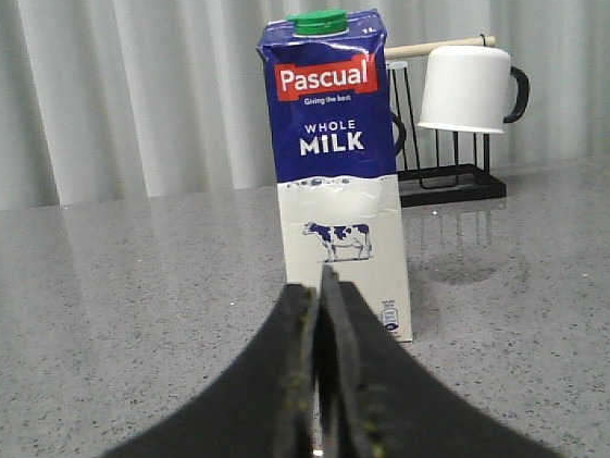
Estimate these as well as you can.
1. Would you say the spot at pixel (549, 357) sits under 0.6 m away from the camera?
yes
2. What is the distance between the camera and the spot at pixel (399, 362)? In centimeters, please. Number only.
8.3
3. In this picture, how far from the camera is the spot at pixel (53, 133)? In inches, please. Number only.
30.8
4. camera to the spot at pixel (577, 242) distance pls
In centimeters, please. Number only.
45.9
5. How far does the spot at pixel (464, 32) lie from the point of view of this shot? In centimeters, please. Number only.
71.4
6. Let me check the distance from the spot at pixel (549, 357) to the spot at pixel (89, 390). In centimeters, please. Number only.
26.8
